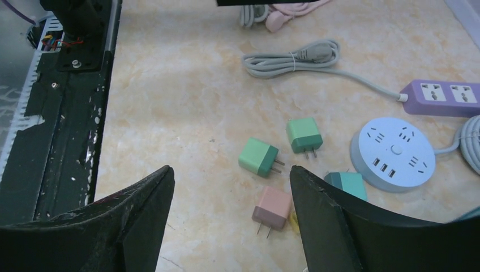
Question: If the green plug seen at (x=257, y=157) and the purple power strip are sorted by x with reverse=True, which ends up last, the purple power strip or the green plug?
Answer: the green plug

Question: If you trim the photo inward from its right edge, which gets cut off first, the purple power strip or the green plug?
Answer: the purple power strip

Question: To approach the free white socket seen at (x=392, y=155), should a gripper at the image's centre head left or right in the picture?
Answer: right

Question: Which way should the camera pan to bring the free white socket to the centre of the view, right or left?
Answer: right

